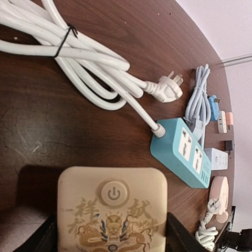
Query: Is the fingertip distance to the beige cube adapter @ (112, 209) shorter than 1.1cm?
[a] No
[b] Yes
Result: a
